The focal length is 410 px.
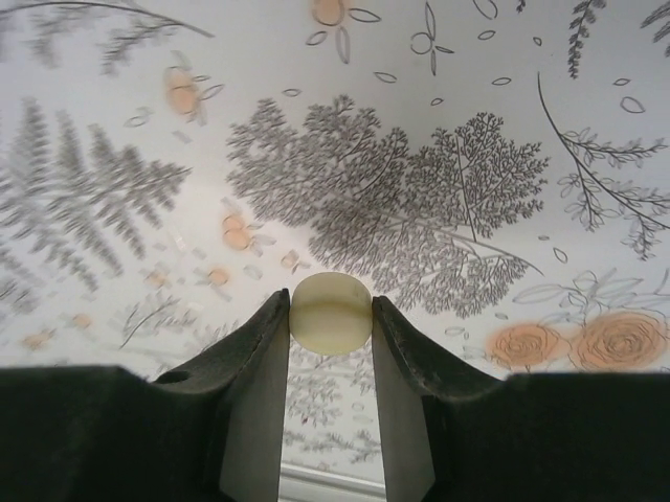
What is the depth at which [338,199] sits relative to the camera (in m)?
0.17

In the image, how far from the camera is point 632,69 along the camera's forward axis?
12.9 centimetres

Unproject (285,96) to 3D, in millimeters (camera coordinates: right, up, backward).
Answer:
(-18, 54, -146)

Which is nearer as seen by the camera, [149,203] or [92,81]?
[92,81]

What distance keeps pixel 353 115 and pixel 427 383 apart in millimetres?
104

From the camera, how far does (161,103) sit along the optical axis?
0.499 ft

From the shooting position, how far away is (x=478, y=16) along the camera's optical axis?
12.7 cm

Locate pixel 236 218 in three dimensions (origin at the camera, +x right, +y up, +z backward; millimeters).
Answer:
(-43, 13, -175)

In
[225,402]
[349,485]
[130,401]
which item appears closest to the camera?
[130,401]

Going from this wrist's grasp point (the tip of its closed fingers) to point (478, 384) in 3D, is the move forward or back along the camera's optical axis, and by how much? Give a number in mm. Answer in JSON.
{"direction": "back", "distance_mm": 78}

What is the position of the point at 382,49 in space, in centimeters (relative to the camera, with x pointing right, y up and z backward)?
(1.5, 6.6, -13.5)

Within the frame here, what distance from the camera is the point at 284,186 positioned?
164 millimetres

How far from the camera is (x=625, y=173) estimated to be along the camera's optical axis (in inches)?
5.76

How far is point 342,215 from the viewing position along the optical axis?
0.17m

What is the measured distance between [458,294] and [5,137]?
0.20 metres

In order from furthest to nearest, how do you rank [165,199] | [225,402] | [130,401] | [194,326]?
[194,326], [165,199], [225,402], [130,401]

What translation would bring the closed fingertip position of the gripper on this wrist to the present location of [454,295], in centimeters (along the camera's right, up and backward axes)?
(5.4, -0.1, -3.3)

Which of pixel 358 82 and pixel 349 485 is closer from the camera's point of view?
pixel 358 82

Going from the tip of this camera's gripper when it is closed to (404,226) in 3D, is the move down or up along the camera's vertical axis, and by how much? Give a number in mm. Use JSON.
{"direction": "up", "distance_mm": 28}

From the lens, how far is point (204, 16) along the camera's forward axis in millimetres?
135

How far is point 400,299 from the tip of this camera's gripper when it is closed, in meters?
0.05

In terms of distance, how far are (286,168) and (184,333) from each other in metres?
0.11

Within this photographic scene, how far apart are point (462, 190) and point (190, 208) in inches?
4.40

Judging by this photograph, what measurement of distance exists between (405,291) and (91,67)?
0.15 metres

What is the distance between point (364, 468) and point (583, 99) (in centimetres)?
23.5

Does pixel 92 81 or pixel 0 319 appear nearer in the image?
pixel 92 81

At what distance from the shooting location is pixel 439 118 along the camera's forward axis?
0.472ft
